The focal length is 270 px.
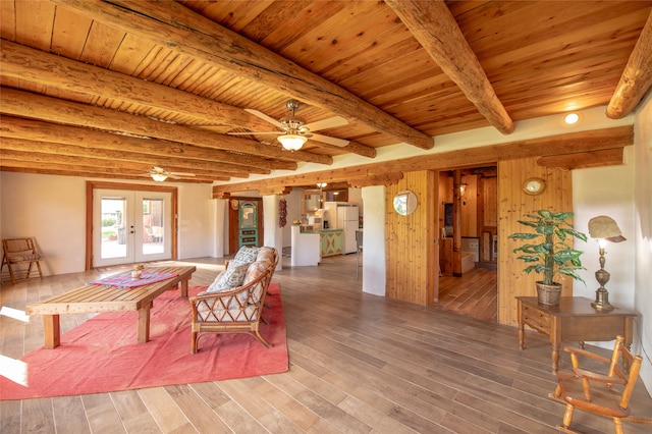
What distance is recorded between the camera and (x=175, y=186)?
871 cm

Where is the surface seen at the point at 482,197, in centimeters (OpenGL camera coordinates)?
(449, 57, -786)

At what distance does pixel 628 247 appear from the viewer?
2.90 meters

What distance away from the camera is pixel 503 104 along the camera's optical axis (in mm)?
3035

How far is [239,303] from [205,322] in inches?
16.5

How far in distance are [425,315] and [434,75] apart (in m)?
3.22

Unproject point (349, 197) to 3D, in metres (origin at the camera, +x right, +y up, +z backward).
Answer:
(1.06, 0.88, -12.17)

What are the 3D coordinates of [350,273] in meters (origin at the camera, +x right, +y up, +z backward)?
(0.63, -1.43, -6.90)

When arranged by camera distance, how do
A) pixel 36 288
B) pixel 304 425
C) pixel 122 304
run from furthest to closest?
pixel 36 288 → pixel 122 304 → pixel 304 425

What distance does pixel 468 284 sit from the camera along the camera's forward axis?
18.9 ft

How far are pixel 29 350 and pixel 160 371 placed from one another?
1645 millimetres

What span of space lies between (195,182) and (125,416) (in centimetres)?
800

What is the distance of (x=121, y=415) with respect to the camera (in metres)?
2.01

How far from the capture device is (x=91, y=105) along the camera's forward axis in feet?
9.91

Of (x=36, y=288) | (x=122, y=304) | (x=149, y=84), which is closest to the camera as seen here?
(x=149, y=84)

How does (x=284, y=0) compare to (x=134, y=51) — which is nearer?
(x=284, y=0)

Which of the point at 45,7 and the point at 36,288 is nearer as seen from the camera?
the point at 45,7

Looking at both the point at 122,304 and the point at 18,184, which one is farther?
the point at 18,184

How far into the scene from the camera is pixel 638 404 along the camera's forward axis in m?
2.15

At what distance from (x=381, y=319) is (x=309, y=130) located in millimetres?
2742

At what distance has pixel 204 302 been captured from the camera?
2.92 m

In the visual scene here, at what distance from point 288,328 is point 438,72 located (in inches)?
129

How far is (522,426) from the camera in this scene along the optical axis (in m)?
1.92
